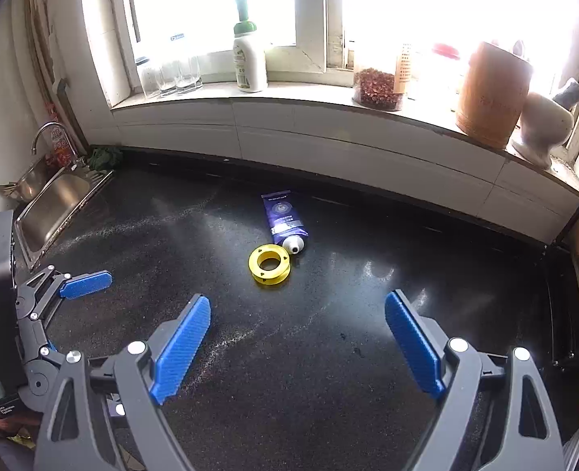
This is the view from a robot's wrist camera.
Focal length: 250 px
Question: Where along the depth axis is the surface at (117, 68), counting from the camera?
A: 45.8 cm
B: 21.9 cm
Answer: A

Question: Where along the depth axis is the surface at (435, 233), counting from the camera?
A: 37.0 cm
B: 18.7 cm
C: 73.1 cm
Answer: A

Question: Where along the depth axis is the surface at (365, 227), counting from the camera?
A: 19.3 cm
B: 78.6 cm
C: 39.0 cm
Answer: C

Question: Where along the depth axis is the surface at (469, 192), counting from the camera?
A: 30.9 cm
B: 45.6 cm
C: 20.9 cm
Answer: A

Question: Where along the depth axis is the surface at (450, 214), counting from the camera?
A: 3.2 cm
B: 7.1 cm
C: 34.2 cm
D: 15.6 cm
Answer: C

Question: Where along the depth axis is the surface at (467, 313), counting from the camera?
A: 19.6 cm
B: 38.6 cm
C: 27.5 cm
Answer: C

